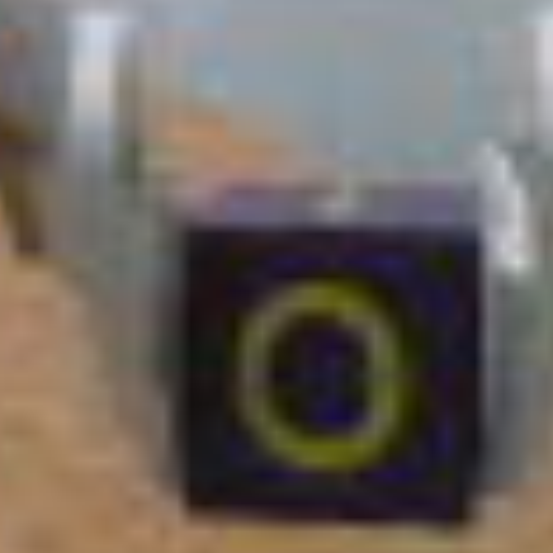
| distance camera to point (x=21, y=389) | 38 cm |
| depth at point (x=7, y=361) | 40 cm |
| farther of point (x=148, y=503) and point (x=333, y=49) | Point (x=333, y=49) |
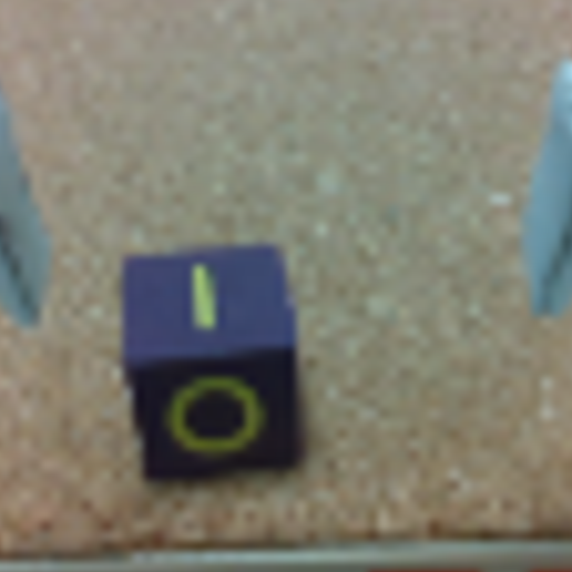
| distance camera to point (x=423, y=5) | 41 cm |
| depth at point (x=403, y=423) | 24 cm |
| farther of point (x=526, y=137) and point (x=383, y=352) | Point (x=526, y=137) |
